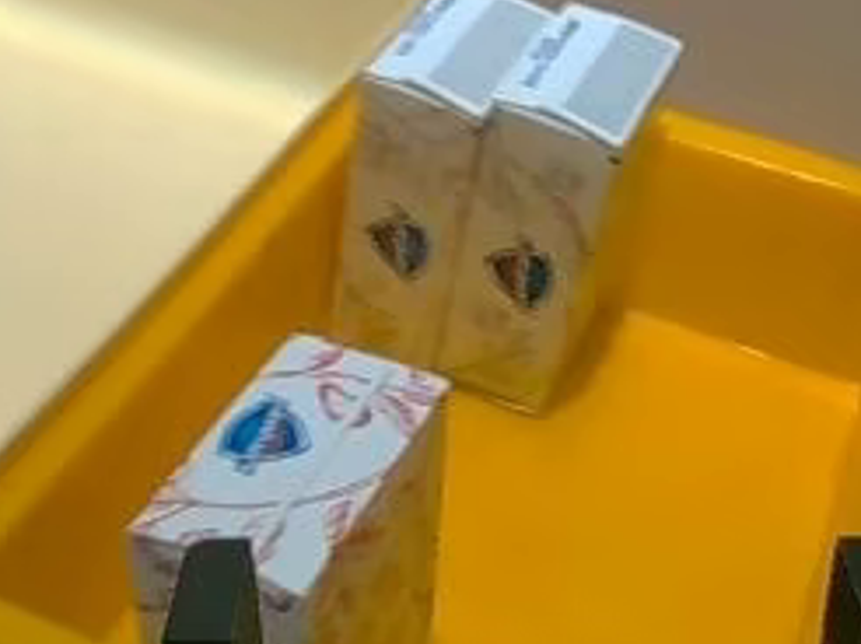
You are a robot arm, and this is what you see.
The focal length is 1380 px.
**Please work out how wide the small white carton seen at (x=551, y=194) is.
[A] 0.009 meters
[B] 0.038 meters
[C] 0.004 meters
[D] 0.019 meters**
[B] 0.038 meters

